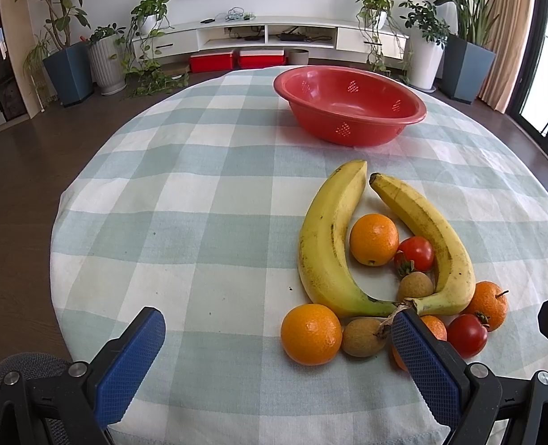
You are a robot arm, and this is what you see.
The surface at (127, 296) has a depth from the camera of 19 cm.
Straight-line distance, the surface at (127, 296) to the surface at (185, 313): 5 cm.
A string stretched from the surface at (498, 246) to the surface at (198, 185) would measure 33 cm.
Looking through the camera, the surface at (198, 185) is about 28 cm away.
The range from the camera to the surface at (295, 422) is 13 cm.
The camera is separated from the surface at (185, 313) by 18 cm.
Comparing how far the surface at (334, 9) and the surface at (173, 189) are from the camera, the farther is the surface at (334, 9).
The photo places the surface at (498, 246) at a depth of 22 cm.
